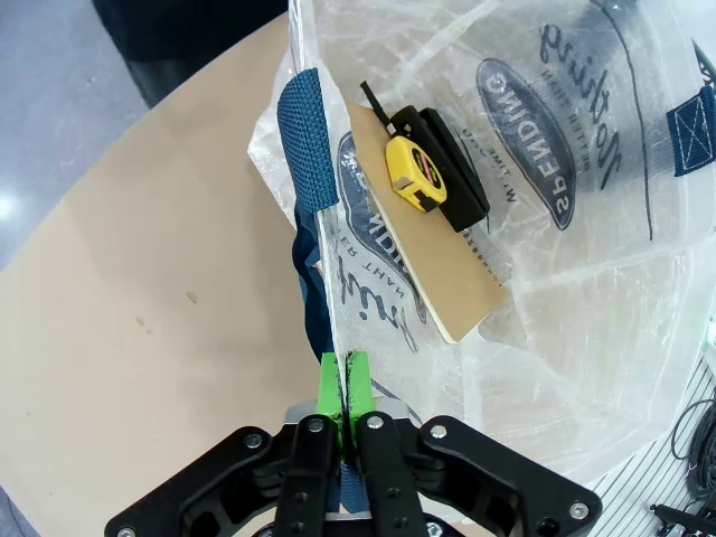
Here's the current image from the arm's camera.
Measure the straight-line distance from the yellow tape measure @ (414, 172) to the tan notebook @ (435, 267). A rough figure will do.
71 mm.

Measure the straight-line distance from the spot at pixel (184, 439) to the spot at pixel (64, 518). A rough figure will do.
206 mm.

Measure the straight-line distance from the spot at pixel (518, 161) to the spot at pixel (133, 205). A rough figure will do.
359 mm.

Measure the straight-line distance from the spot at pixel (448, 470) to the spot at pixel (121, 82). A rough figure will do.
1754 mm.

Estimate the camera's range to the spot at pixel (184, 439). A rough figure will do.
336 mm.

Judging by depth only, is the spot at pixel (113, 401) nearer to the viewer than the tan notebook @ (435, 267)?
Nope.

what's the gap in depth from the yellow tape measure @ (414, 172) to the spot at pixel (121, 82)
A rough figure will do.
1019 mm.

